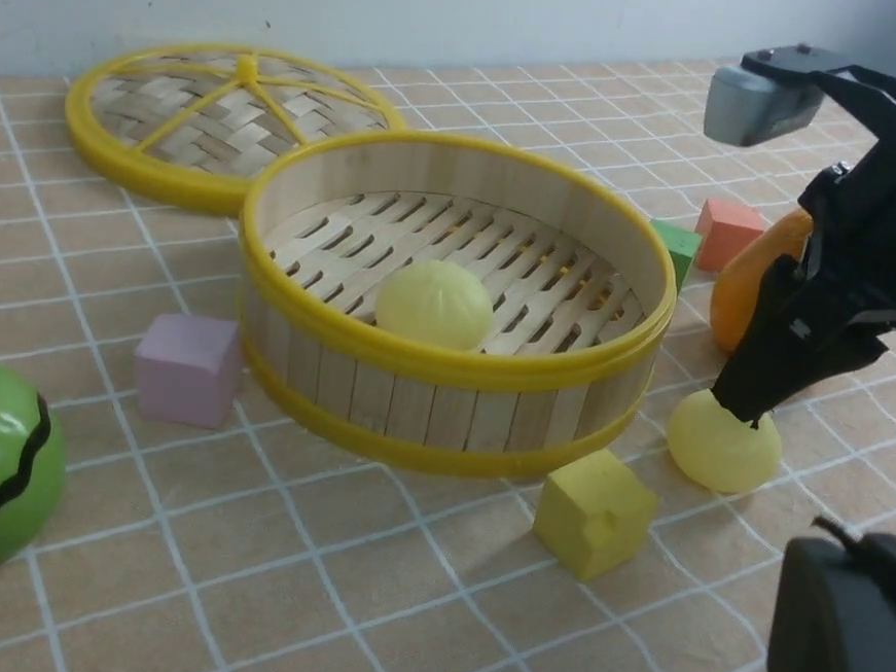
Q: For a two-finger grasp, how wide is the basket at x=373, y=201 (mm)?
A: 193
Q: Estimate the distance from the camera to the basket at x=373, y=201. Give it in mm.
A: 547
